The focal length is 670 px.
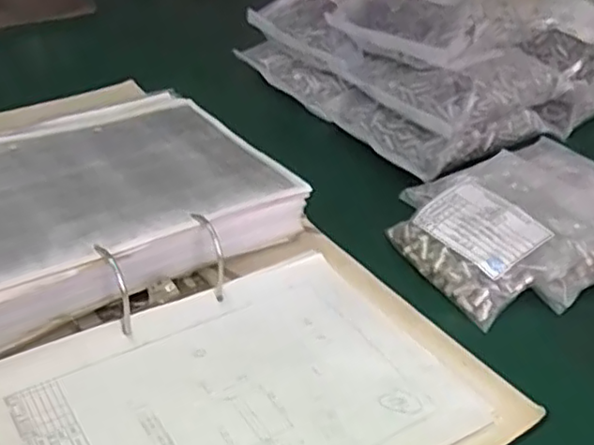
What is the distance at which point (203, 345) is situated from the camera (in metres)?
0.489

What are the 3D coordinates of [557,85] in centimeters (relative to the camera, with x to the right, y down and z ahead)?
(27.7, -14.4, 74.1)

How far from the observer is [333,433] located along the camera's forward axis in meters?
0.434

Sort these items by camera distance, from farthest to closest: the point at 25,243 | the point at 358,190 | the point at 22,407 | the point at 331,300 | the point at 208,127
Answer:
the point at 358,190 → the point at 208,127 → the point at 331,300 → the point at 25,243 → the point at 22,407

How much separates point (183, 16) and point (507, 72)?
53.6 cm

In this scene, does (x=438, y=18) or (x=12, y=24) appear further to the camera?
(x=12, y=24)

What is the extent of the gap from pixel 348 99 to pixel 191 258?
34.2 cm

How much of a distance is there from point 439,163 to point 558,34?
0.232 metres

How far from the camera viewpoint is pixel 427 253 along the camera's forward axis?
0.585m

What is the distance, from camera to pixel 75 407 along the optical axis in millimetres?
430

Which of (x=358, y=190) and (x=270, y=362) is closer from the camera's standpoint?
(x=270, y=362)

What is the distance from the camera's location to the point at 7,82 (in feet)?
3.004

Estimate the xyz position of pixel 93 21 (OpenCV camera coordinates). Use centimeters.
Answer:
(-29.2, -28.6, 97.6)

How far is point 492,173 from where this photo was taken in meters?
0.640

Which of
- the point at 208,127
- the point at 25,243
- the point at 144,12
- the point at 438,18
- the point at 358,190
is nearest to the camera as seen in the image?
the point at 25,243

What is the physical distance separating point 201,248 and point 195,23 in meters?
0.616

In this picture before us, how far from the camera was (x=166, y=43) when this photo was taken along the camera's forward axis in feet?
3.405

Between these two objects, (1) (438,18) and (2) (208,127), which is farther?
(1) (438,18)

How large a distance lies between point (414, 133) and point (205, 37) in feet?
1.561

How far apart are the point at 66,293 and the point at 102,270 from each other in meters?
0.031

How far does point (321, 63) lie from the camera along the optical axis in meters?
0.799

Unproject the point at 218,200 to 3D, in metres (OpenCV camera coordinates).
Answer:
(-0.064, -0.017, 0.538)

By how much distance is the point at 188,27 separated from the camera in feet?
3.446
